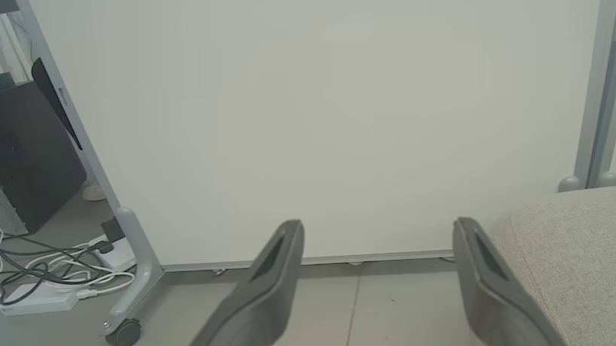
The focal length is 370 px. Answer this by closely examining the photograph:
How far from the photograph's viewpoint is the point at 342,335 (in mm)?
727

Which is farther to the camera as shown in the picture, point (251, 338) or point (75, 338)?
point (75, 338)

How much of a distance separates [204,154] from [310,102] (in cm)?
24.7

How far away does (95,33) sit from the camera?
0.728 m

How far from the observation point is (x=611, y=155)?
623 mm

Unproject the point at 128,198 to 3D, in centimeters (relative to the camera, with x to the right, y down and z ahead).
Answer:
(-38.5, 5.9, 87.9)

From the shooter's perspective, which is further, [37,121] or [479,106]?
[37,121]

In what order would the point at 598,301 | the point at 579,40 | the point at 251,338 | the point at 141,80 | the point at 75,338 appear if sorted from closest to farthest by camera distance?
the point at 251,338
the point at 598,301
the point at 579,40
the point at 141,80
the point at 75,338

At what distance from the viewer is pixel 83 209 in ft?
5.249

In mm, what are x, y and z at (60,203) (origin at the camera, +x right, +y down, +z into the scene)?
(-994, 131, 1667)

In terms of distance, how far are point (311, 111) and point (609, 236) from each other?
52.0 centimetres

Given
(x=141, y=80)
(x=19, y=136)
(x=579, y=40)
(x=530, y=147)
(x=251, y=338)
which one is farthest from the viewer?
(x=19, y=136)

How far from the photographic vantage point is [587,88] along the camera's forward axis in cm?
58.5

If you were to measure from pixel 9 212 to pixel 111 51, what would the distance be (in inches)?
39.91

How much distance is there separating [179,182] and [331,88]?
1.269ft

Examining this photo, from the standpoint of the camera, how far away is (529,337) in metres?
0.061

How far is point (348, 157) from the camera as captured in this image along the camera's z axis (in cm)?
73.3

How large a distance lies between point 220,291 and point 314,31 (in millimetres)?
648

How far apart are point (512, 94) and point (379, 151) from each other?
265 millimetres

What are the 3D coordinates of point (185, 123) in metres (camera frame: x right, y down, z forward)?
(-0.230, -0.094, 0.770)

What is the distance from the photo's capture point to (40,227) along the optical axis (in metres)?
1.510

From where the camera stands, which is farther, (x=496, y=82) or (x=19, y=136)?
(x=19, y=136)

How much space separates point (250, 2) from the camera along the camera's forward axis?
649 mm
